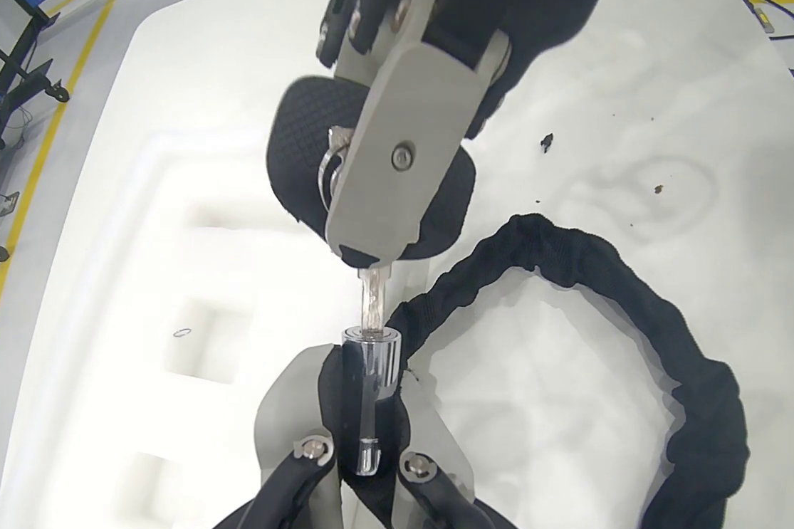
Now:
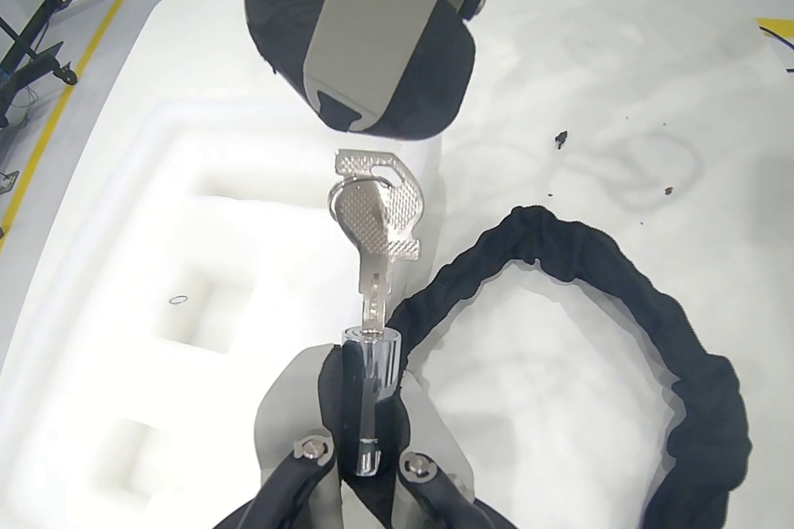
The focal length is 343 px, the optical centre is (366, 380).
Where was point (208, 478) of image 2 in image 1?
[222, 506]
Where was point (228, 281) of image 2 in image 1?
[229, 311]
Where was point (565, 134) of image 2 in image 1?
[550, 137]
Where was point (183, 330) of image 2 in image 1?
[188, 363]
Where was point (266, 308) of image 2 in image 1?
[266, 337]
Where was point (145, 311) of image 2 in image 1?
[152, 345]
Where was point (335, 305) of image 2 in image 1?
[331, 332]
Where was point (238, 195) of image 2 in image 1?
[232, 223]
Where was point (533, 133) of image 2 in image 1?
[520, 138]
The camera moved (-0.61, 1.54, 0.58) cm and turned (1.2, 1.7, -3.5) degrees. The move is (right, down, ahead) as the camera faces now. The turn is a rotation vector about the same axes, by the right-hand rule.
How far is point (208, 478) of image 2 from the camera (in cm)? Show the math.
In image 1: (222, 506)
Lens distortion: small
Without the rotation = (222, 506) rotated by (-1.2, -1.7, 3.5) degrees = (201, 506)
Disparity in y = 506 - 478 = 28 px
Pixels from centre = 506 - 380 = 126 px
Depth = (focal length * move down - pixels from centre * move ahead) / disparity = (343 * 1.54 - 126 * 0.58) / 28 = (528.22 - 73.08) / 28 = 455.14 / 28 = 16.3 cm
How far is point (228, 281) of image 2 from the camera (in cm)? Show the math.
In image 1: (229, 311)
Lens distortion: small
Without the rotation = (229, 311) rotated by (-1.2, -1.7, 3.5) degrees = (222, 309)
Disparity in y = 309 - 281 = 28 px
Pixels from centre = 309 - 380 = -71 px
Depth = (focal length * move down - pixels from centre * move ahead) / disparity = (343 * 1.54 - (-71) * 0.58) / 28 = (528.22 - (-41.18)) / 28 = 569.4 / 28 = 20.3 cm
